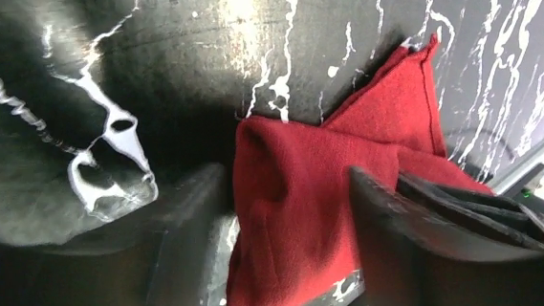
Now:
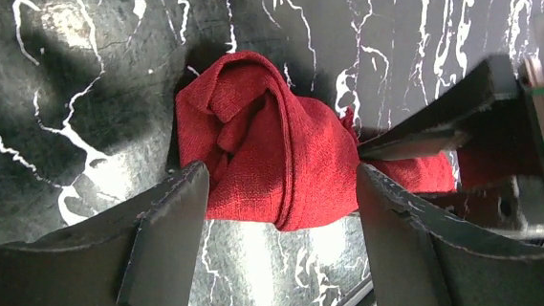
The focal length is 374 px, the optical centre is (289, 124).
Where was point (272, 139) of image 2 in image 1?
moved
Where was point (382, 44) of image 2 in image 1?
[452, 11]
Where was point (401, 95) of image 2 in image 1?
[458, 73]
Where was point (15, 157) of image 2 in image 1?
[18, 110]
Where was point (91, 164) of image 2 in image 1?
[112, 127]
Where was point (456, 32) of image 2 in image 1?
[526, 6]
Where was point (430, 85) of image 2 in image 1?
[488, 65]
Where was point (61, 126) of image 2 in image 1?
[79, 75]
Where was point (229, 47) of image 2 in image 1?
out of view
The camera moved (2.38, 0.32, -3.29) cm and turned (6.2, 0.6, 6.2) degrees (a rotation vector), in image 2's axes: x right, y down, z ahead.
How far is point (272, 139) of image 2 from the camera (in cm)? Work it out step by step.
Match in image 1: it moved, so can't triangulate
Depth by eye: about 16.8 cm
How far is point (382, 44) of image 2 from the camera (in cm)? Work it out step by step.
Match in image 1: (452, 11)
Lens distortion: small
Without the rotation = (452, 11) rotated by (-6.2, -0.6, -6.2) degrees = (432, 38)
Disparity in x = 432 - 382 = 50 px
Pixels from centre = 432 - 289 = 143 px
Depth = (focal length * move right - pixels from centre * move ahead) / disparity = (374 * 2.38 - 143 * (-3.29)) / 50 = (890.12 - (-470.47)) / 50 = 1360.59 / 50 = 27.2 cm
